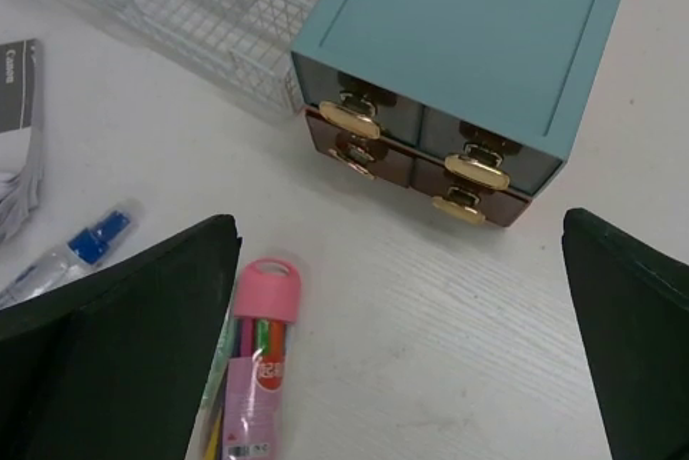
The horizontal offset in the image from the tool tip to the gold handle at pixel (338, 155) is 0.054 metres to the left.
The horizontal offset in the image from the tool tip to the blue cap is 0.219 metres to the left.
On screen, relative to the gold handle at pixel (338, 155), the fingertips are lower.
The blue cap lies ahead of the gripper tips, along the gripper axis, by 0.118 metres.
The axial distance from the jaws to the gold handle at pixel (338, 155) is 0.188 metres.
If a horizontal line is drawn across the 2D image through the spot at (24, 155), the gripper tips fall below it.
